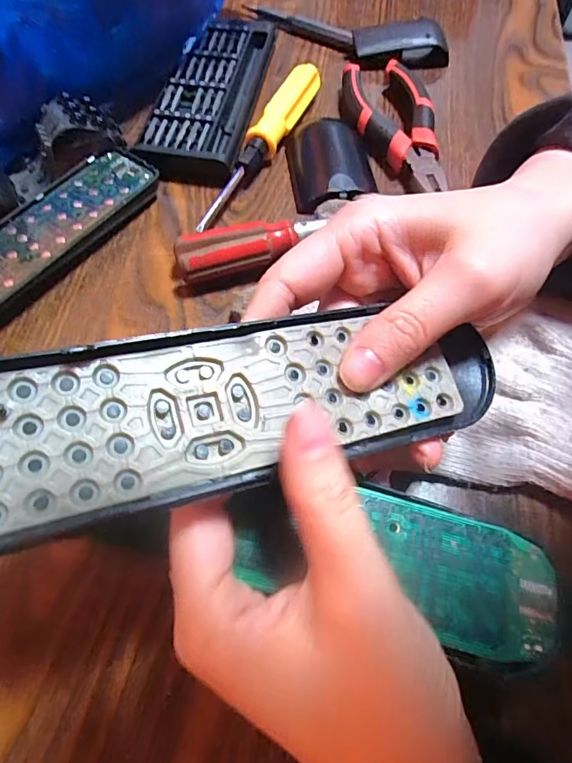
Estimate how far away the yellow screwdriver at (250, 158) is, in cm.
27.9
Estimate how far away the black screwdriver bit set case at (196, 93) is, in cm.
30.2
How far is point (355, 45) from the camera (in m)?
0.335
